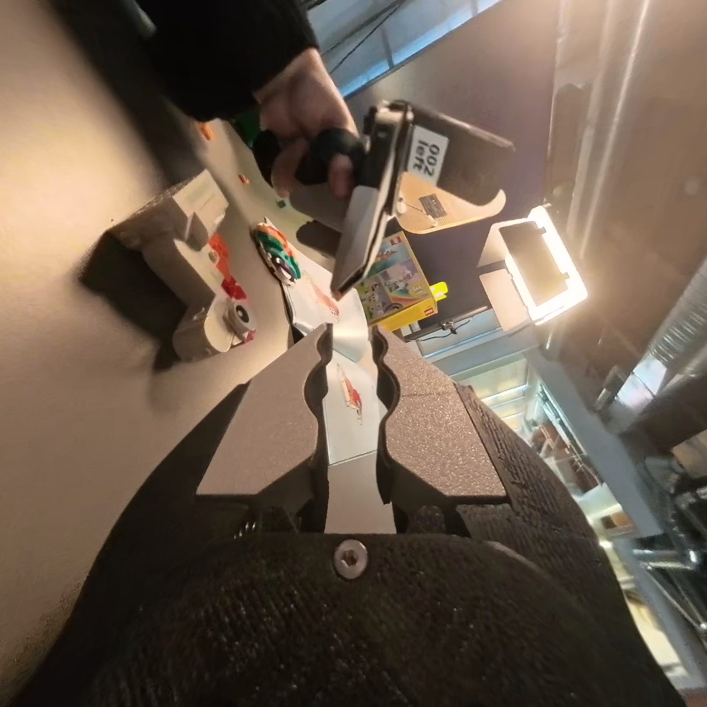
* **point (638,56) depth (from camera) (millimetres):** 1918
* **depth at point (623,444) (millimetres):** 4081
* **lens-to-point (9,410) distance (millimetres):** 75
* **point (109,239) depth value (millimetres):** 121
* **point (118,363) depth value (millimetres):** 105
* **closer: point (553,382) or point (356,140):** point (356,140)
